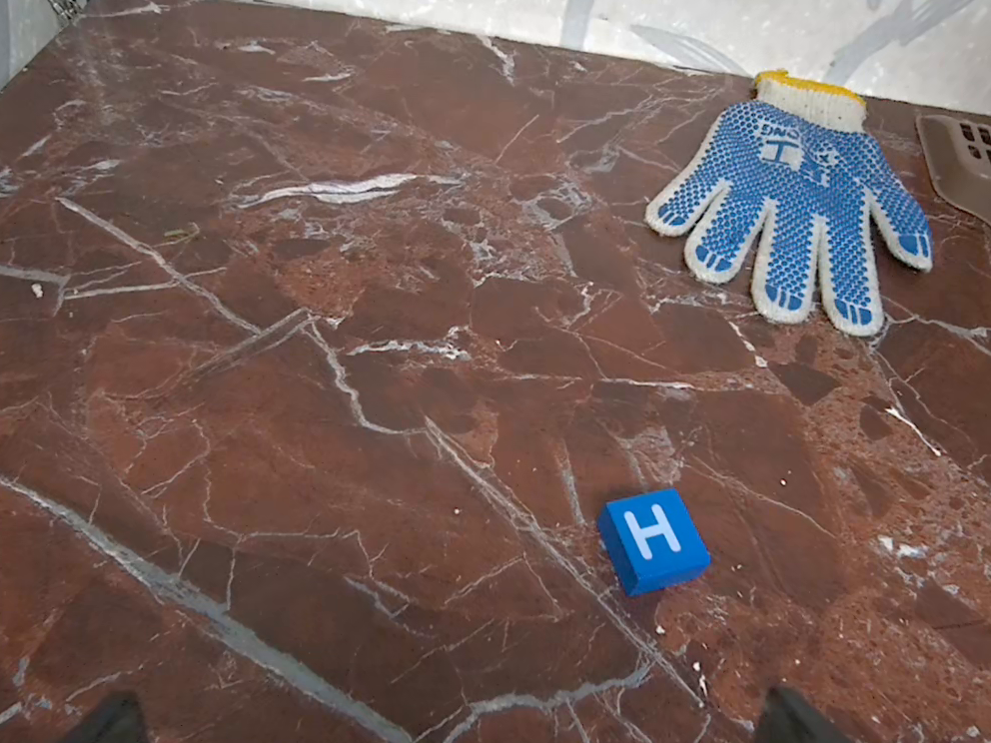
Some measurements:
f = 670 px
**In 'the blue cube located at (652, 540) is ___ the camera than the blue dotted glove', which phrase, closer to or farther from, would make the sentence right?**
closer to

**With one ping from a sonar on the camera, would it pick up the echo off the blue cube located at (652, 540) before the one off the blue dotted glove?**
yes

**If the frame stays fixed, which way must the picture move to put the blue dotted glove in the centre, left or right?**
left

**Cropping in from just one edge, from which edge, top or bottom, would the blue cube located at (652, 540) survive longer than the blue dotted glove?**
top

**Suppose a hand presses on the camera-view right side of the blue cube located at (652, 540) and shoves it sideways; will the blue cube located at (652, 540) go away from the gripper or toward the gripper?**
toward the gripper

